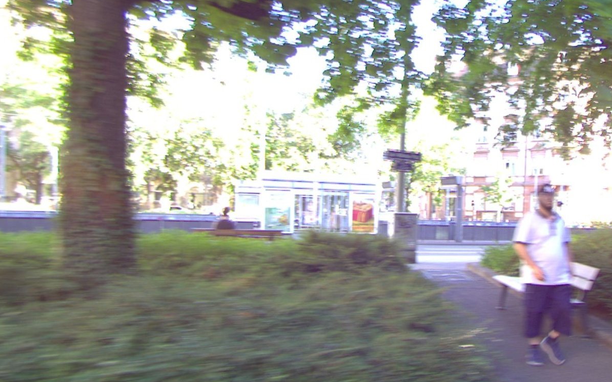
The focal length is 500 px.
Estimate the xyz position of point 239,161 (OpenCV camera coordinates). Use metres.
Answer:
(-5.22, -2.30, 42.50)

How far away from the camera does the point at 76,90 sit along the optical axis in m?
5.62

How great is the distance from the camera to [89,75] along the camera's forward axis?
5.70 m

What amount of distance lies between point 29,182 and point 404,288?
50.0 metres

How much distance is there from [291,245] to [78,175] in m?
3.39

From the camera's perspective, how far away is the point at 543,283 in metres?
4.51

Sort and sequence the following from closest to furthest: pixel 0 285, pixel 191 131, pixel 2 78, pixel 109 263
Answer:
pixel 0 285, pixel 109 263, pixel 191 131, pixel 2 78

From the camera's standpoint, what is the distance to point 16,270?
547 cm

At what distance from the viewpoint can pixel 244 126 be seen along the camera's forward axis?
45.8 metres

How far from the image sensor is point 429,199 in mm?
58707

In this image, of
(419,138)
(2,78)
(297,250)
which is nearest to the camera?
(297,250)

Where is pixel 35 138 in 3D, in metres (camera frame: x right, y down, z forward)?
(-17.45, -3.21, 36.33)

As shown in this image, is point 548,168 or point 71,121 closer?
point 71,121

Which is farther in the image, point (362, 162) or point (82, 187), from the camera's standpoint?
point (362, 162)

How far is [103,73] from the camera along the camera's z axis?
227 inches

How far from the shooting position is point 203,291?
4.96 metres

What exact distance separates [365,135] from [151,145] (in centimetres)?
1696

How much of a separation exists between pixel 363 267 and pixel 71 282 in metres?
3.11

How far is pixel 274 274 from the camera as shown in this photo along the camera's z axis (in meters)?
7.00

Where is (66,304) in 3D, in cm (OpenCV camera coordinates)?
(-215, 101, 492)

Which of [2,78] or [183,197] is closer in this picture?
[2,78]

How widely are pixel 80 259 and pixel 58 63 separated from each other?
197 centimetres

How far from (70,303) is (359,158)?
3964 cm
